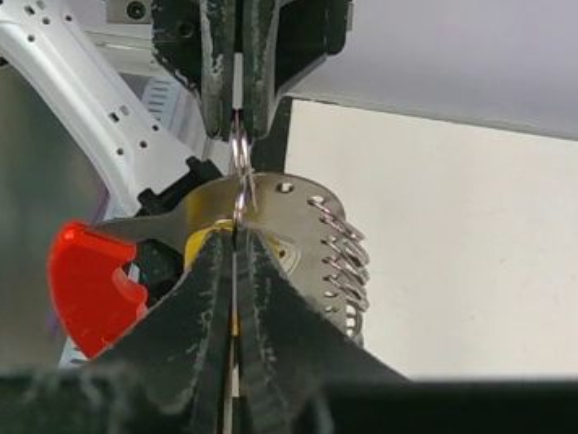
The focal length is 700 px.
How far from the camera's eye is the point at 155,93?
2.397ft

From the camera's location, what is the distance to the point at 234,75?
0.16m

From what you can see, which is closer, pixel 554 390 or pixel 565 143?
pixel 554 390

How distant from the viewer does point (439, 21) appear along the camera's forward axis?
0.74 meters

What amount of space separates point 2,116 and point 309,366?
0.71 metres

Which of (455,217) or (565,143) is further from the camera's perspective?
(565,143)

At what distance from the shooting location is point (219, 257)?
4.89 inches

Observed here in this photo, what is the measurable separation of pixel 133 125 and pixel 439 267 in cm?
32.3

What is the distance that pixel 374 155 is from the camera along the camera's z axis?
0.75 meters

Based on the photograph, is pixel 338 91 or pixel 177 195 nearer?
pixel 177 195

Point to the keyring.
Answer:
(244, 155)

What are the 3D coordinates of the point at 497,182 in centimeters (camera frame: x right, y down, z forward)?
(21.6, -3.7, 74.5)

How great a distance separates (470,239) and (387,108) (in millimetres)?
208

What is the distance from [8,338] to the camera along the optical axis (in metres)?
0.58

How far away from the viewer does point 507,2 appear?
2.334 feet

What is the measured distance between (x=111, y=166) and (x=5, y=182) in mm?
209

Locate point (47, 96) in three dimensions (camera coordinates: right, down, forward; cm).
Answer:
(-18.2, -9.1, 51.1)

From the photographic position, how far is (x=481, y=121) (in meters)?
0.84
